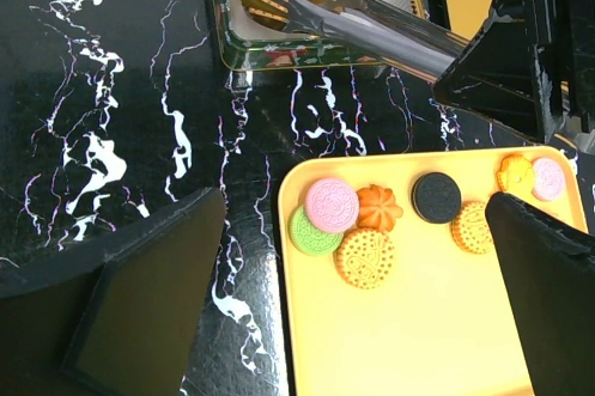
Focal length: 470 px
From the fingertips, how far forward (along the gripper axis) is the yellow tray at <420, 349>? About 4 cm along the axis.
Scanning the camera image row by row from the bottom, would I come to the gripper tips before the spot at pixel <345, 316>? No.
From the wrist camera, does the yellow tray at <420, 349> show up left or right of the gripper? That's right.
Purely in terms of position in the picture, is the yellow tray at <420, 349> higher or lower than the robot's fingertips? The yellow tray at <420, 349> is lower in the picture.
